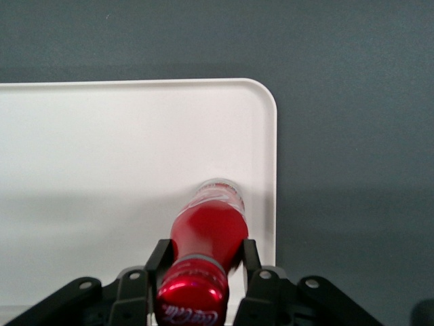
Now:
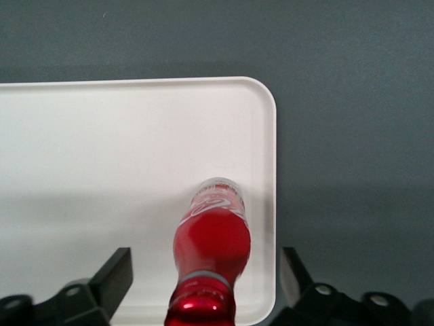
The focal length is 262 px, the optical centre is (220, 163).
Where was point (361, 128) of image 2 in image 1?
[360, 130]
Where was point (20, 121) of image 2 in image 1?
[23, 121]
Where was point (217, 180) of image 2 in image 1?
[217, 180]
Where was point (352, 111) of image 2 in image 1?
[352, 113]
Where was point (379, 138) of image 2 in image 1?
[378, 140]
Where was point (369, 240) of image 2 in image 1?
[367, 241]
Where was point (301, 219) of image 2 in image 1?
[300, 220]
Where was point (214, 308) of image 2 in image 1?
moved
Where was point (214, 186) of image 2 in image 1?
[214, 184]
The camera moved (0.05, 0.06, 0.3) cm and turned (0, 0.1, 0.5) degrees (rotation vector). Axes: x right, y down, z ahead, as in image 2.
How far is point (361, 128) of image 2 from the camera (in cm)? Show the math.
In image 1: (360, 130)
Lens distortion: small
With the camera's turn undone = (360, 130) rotated by (0, -0.1, -0.5) degrees = (359, 129)
Disparity in x = 359 - 361 = -2 px, too small to triangulate
Estimated depth ≈ 27.5 cm
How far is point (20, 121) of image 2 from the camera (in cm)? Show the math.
In image 1: (23, 121)
Lens distortion: small
With the camera's turn undone = (23, 121) rotated by (0, -0.1, -0.5) degrees = (22, 123)
Disparity in x = 22 - 20 = 2 px, too small to triangulate
Estimated depth ≈ 27.6 cm
